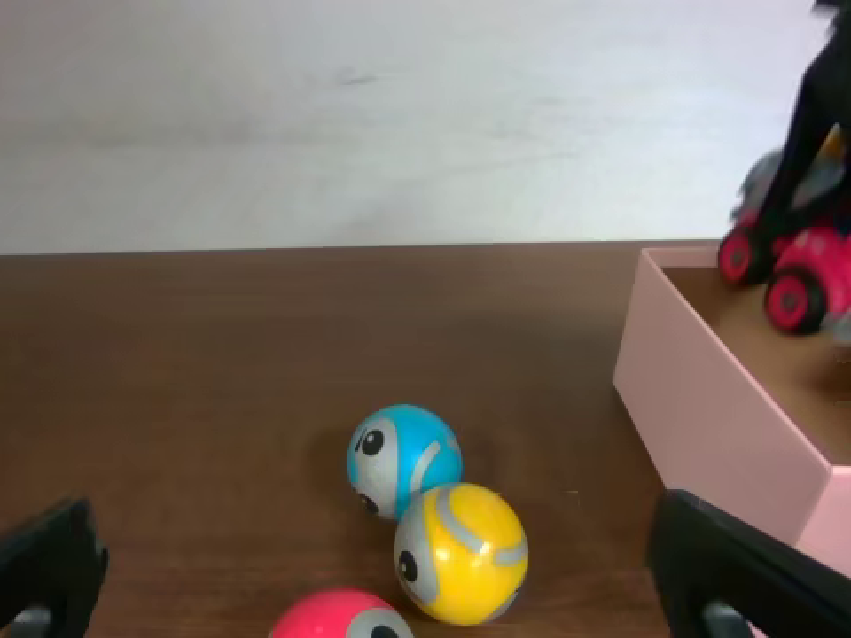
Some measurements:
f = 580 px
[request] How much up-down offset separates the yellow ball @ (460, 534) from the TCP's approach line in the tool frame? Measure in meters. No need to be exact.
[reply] down 0.11
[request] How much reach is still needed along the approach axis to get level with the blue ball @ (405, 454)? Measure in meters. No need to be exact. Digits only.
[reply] 0.15
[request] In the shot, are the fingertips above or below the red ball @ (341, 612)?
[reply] above
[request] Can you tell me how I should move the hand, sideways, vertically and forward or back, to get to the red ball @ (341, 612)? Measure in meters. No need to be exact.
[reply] left 0.01 / down 0.11 / forward 0.07
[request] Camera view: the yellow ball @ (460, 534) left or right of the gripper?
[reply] right
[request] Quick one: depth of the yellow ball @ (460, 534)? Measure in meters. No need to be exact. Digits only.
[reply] 0.23
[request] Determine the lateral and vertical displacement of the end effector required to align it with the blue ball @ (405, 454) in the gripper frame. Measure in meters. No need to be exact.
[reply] right 0.01 / down 0.11
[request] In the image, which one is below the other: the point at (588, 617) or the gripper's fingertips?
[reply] the point at (588, 617)
